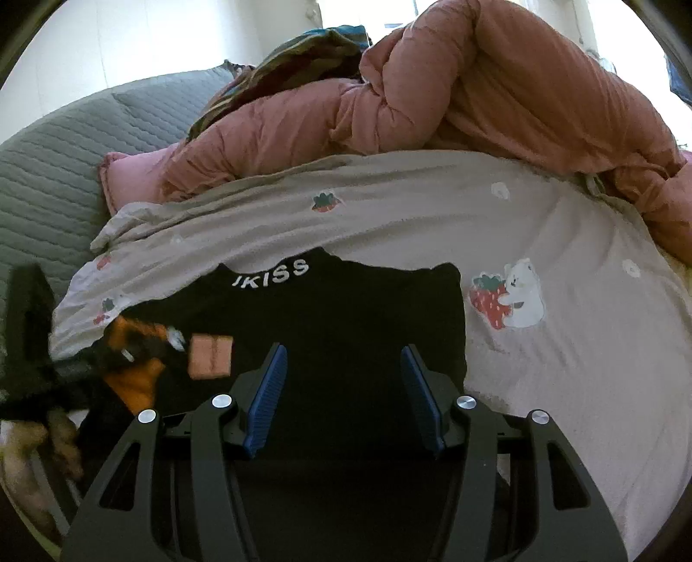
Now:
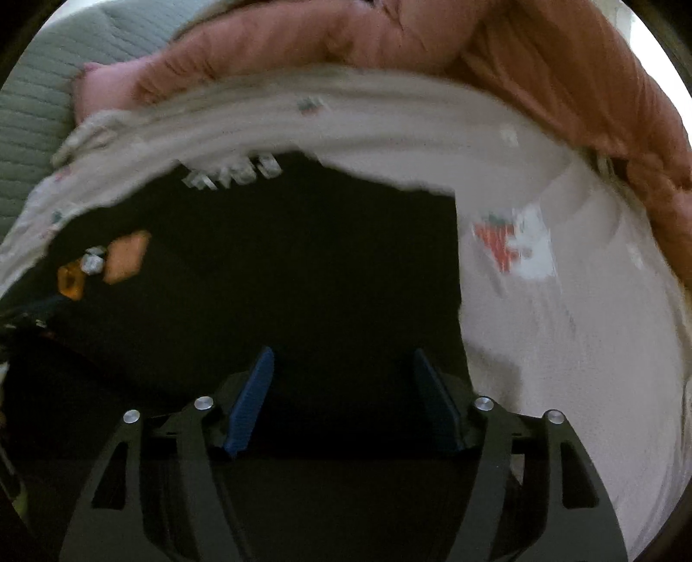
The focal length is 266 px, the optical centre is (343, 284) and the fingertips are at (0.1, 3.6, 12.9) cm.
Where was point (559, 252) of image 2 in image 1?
[550, 293]
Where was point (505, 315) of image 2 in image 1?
[499, 364]
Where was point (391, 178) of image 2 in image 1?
[401, 262]
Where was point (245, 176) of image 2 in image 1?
[279, 275]
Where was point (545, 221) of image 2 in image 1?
[535, 269]
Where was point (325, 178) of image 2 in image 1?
[345, 268]
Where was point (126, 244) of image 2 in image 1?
[203, 339]
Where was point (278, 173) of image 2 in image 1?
[305, 269]
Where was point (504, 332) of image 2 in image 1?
[498, 379]
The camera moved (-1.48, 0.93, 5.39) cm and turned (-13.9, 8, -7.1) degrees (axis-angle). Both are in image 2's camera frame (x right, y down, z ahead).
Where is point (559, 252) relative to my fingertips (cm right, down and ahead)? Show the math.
In image 1: (550, 293)
Lens distortion: too large to triangulate
Depth by eye ≈ 17.4 cm
Right of the camera ≈ 18.9 cm
Down from the camera ≈ -2.8 cm
From the fingertips = (right, down, depth) - fingertips = (18.9, -2.8, 17.4) - (0.1, 3.6, 12.9) = (18.8, -6.4, 4.5) cm
Between the fingers? no
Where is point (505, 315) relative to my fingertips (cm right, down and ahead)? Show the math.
In image 1: (499, 364)
Lens distortion: large, but it has little effect on this depth
Corrected for the turn = (499, 364) rotated by (13.9, -8, 7.1) degrees = (441, 309)
Disparity in x = 441 - 505 = -64 px
Pixels from centre = 441 - 343 = 98 px
Depth = (focal length * move right - pixels from centre * move ahead) / disparity = (266 * (-1.48) - 98 * 5.39) / (-64) = (-393.68 - 528.22) / (-64) = -921.9 / (-64) = 14.4 cm
Right of the camera ≈ 10.2 cm
Down from the camera ≈ 2.0 cm
From the fingertips = (right, down, depth) - fingertips = (10.2, 2.0, 14.4) - (0.1, 3.6, 12.9) = (10.1, -1.6, 1.5) cm
Between the fingers? no
